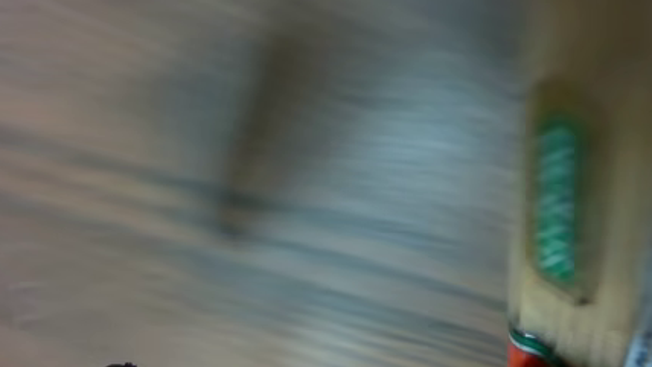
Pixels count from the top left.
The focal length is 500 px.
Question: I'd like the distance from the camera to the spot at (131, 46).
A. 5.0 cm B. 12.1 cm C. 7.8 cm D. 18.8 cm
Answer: C

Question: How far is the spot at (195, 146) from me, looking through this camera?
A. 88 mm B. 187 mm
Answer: A

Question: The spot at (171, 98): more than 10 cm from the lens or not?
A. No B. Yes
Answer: A

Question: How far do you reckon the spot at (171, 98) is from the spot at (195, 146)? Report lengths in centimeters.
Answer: 1.0 cm

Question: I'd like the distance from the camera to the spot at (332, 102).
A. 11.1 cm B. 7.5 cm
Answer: B

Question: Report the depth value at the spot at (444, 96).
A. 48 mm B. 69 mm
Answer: B

